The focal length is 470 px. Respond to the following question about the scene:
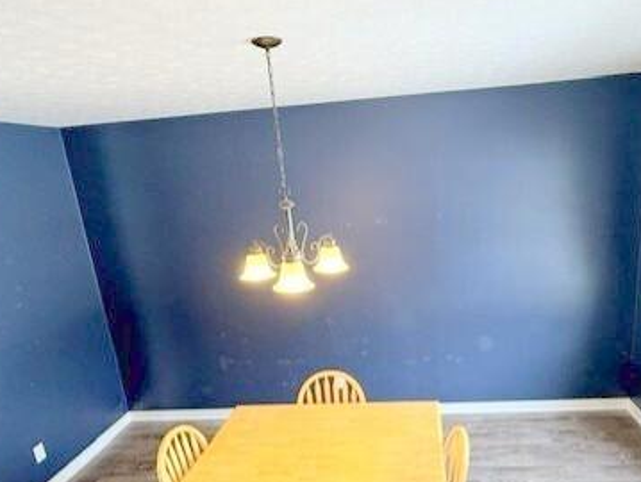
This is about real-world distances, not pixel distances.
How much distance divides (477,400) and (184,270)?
2.72 metres

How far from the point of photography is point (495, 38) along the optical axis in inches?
84.3

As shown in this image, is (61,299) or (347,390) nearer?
(347,390)

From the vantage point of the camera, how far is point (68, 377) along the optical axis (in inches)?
150

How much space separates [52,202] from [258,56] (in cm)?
253

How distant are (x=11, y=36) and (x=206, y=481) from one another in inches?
74.0

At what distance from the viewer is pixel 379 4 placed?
65.6 inches

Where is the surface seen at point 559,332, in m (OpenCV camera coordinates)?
(1.94, 0.75, 3.49)

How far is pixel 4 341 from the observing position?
3.34 m

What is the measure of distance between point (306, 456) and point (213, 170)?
246 cm

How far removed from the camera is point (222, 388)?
418cm

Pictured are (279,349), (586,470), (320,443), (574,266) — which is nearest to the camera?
(320,443)

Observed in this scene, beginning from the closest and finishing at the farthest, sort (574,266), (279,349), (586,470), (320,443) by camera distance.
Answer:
1. (320,443)
2. (586,470)
3. (574,266)
4. (279,349)

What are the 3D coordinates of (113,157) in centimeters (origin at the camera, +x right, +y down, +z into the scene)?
(-162, -62, 406)

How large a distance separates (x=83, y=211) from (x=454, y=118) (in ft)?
10.2

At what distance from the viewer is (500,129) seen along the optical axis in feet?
11.2

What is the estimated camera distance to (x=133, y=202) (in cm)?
408

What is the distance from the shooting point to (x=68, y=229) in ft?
13.4

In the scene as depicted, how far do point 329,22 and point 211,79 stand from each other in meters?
1.03

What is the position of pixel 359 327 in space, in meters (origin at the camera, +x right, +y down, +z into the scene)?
(0.35, 0.75, 3.83)

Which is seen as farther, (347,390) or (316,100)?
(316,100)

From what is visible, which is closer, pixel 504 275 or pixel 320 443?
pixel 320 443

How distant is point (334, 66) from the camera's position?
253 cm
